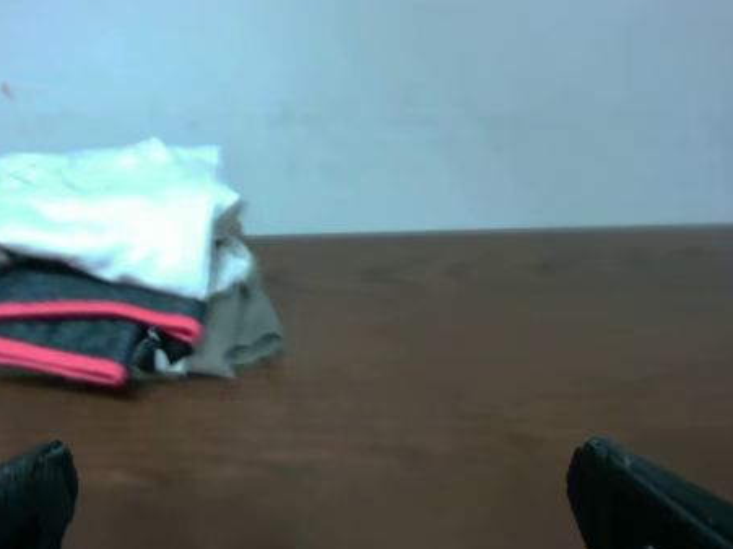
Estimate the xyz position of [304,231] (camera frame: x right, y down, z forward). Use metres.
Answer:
(-0.078, -0.053, 0.653)

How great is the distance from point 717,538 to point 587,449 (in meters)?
0.031

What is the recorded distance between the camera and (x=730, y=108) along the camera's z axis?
2.306ft

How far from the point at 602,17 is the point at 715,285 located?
327 mm

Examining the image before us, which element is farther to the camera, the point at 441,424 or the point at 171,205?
the point at 441,424

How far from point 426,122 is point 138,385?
42.5cm

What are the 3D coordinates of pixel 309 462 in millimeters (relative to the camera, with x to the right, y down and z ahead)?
(-38, 125, 347)

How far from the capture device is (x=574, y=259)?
0.653 metres

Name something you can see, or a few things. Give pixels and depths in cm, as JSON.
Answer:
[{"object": "white shirt", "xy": [86, 215], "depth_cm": 33.5}, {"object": "plain pale wall", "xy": [452, 103], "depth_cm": 61.7}]

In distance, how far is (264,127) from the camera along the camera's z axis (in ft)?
1.908

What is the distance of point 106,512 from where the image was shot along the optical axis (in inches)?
11.69

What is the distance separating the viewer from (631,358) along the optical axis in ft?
1.589

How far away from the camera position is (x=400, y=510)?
322 mm

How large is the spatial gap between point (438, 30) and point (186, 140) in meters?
0.298

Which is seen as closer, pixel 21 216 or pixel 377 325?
pixel 21 216

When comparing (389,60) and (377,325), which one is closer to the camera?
(377,325)

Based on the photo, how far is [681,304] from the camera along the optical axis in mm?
575

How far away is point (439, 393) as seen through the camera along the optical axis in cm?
41.8
